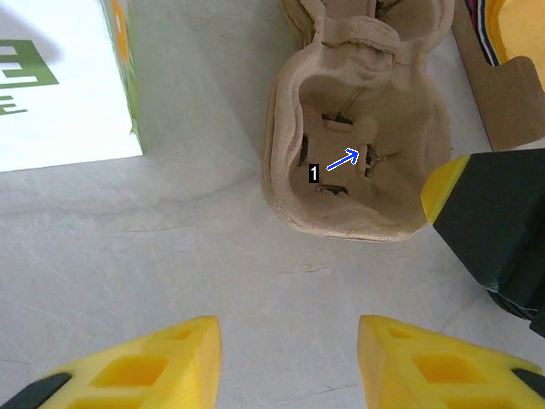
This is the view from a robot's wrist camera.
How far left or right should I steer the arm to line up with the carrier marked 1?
4.7 cm to the right
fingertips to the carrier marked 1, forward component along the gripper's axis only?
16.4 cm
